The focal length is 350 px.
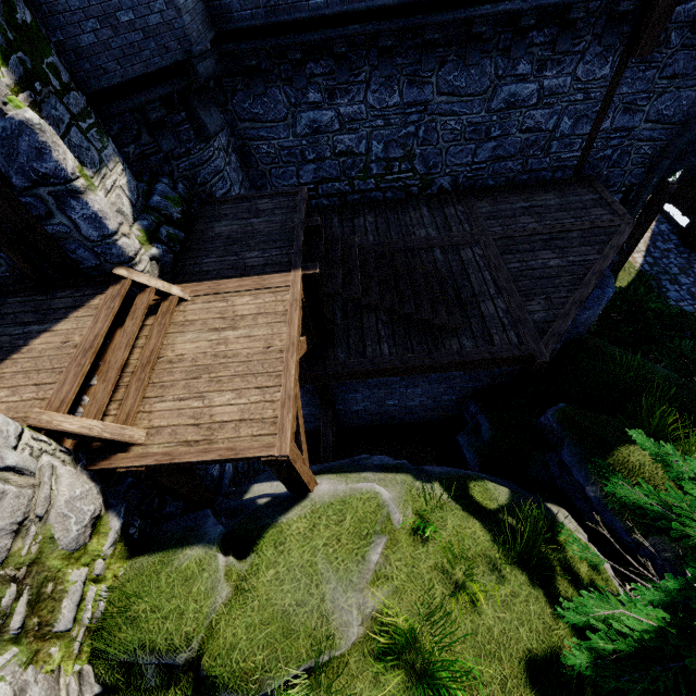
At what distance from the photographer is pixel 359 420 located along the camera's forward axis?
10047 mm

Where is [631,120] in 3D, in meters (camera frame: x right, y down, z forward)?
(7.54, -6.07, 9.27)

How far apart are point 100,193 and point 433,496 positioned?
6672 mm

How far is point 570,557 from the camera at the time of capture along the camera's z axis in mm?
4738

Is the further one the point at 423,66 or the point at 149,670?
the point at 423,66

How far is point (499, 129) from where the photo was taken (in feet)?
30.5

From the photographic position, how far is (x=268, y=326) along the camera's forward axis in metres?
5.27

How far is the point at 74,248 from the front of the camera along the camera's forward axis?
520cm

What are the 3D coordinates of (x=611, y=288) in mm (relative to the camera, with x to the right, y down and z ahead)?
(6110, -1373, 8062)

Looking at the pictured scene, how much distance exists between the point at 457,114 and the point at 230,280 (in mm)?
7483

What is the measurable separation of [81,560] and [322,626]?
2681mm

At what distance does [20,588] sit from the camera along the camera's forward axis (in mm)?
3131

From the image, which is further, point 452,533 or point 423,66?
point 423,66

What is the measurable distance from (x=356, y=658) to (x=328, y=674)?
0.32m

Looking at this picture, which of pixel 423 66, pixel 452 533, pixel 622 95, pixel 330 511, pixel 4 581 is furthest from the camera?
pixel 622 95

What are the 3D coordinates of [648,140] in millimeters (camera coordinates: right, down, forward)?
(8384, -5776, 9703)

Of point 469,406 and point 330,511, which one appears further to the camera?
point 469,406

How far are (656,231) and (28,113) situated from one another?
1969 centimetres

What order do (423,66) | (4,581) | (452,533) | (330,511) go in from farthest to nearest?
(423,66) → (452,533) → (330,511) → (4,581)

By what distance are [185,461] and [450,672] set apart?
3696mm

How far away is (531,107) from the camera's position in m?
8.91

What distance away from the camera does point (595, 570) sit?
4.65 m

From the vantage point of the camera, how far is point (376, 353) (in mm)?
7258
